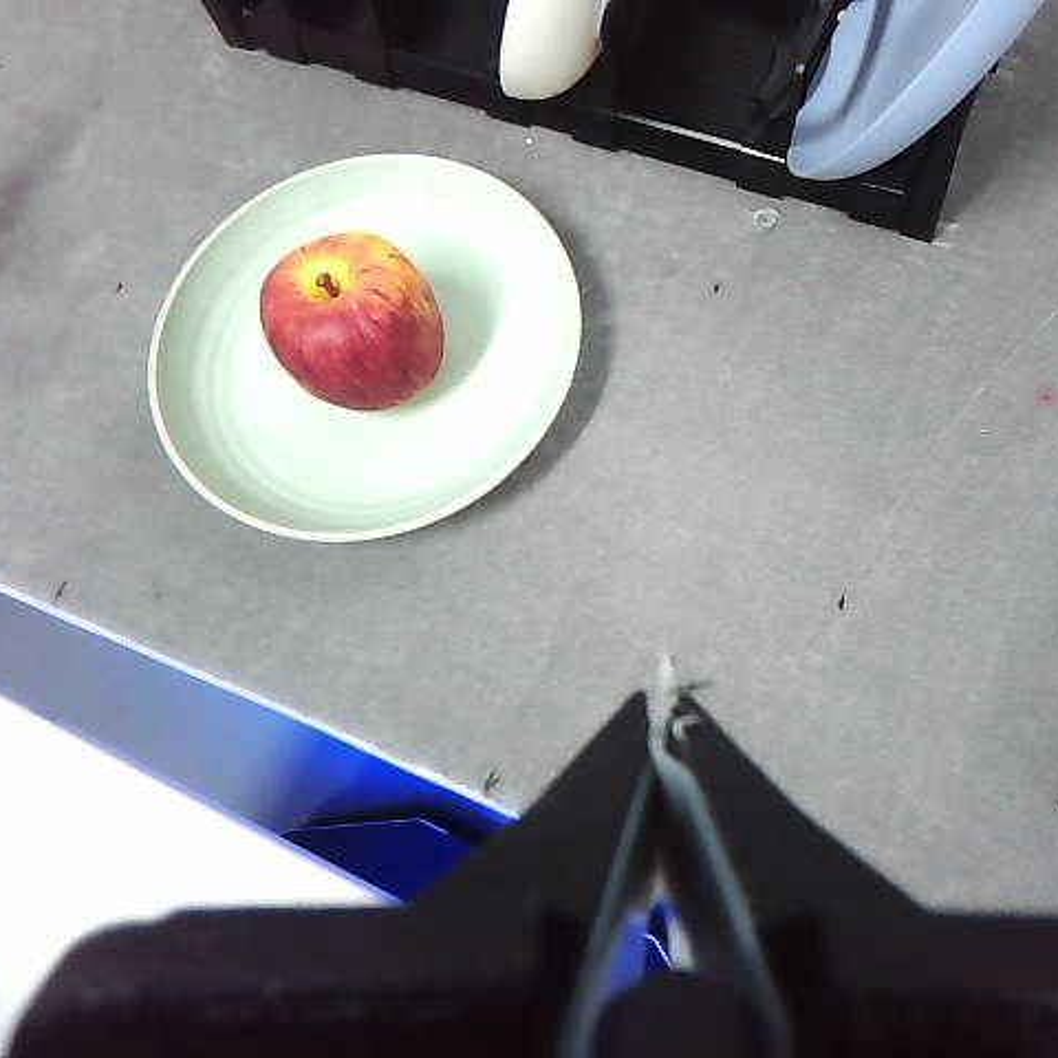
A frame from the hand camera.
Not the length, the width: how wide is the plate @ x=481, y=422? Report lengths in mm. Approximately 197 millimetres
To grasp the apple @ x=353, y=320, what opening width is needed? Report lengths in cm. Approximately 7 centimetres
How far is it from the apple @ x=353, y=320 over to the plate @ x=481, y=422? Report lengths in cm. Approximately 8 centimetres
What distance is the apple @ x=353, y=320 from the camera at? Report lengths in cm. Approximately 40 centimetres
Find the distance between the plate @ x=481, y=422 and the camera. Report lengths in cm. Approximately 45 centimetres
